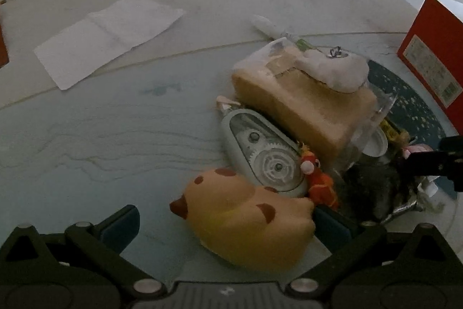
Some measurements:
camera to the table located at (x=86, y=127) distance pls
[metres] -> 0.201 m
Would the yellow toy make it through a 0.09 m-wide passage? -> yes
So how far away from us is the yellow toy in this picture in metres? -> 0.123 m
